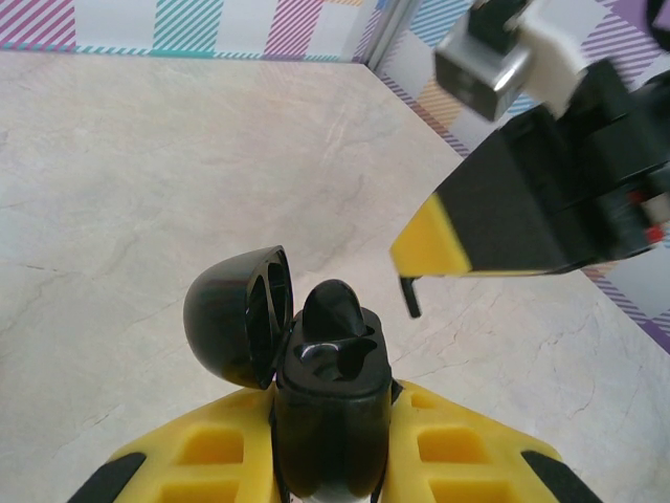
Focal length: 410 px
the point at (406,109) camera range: 70 centimetres
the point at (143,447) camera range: 6 centimetres
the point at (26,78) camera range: 38 centimetres
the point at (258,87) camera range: 54 centimetres
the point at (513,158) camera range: 16 centimetres
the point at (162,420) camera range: 25 centimetres
